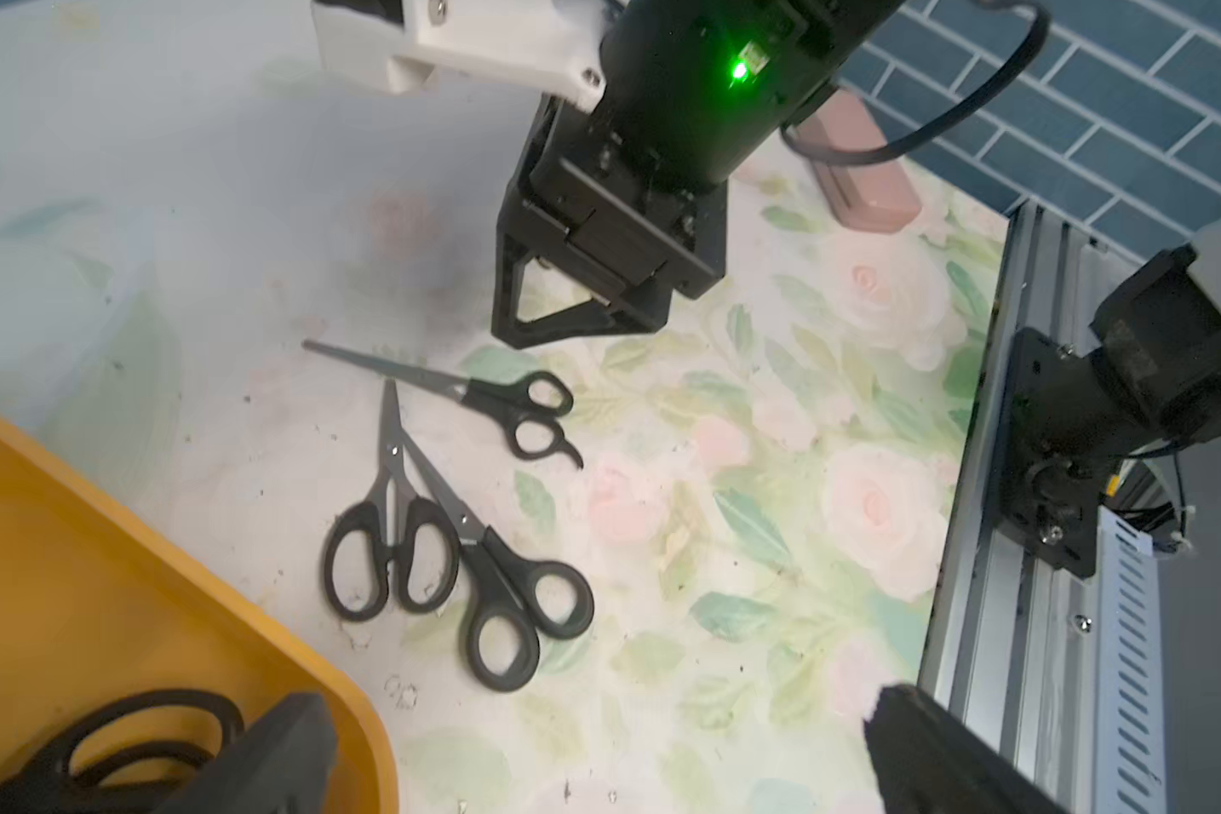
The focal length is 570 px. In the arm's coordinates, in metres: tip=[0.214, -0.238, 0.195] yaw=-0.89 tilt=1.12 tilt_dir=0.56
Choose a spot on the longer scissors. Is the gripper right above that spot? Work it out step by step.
Longer scissors: pixel (507, 404)
Where the gripper would land: (494, 773)
Gap right in the image ≈ -0.011 m, ignoring height (the point only appears right of the landing spot because of the viewpoint)
Gap up in the image ≈ 0.163 m
Image right, in the arm's axes = (cos(yaw), sin(yaw)) = (cos(-0.89), sin(-0.89)) = (0.629, -0.777)
Image up, in the arm's axes = (-sin(yaw), cos(yaw)) = (0.777, 0.629)
Move = gap right * image right + gap up * image up = -0.011 * (0.629, -0.777) + 0.163 * (0.777, 0.629) = (0.120, 0.111) m
New position = tip + move = (0.214, -0.238) + (0.120, 0.111) = (0.334, -0.127) m
Distance to move = sqrt(0.120^2 + 0.111^2) = 0.163 m
Lined up (within 0.02 m)? 0.163 >= 0.02, so no
